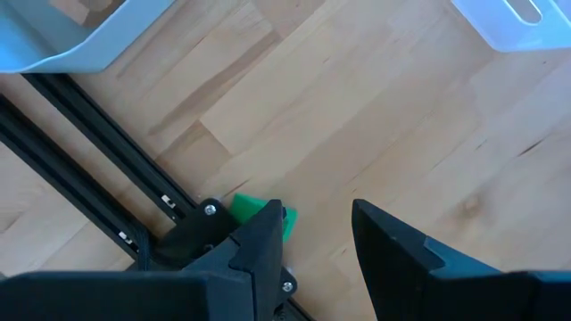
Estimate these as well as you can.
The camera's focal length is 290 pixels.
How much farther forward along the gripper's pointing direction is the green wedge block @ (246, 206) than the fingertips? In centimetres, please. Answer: 15.0 centimeters
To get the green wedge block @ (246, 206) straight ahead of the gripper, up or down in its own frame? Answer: down
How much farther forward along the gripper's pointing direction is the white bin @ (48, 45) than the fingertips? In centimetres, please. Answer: 16.5 centimeters
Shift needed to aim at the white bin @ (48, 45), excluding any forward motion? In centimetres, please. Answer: left by 21.4 centimeters, up by 6.7 centimeters
